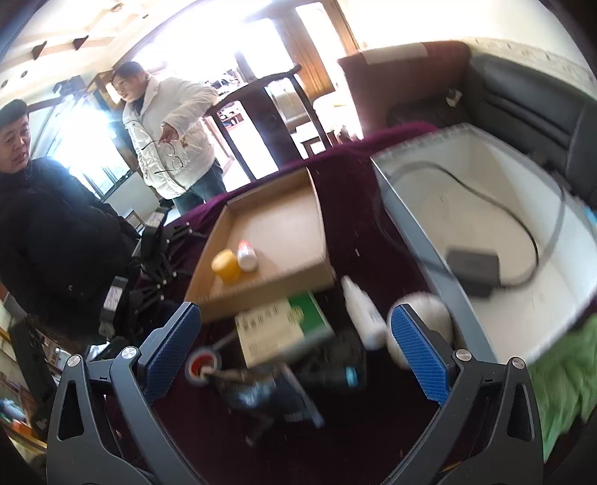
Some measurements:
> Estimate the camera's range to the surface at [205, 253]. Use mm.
380 millimetres
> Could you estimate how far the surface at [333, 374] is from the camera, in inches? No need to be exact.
8 inches
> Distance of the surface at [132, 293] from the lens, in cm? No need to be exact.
36 centimetres
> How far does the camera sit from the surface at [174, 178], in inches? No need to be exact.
36 inches
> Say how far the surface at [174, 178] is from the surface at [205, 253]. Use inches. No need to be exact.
29 inches
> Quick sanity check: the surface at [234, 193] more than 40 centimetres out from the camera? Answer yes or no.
yes
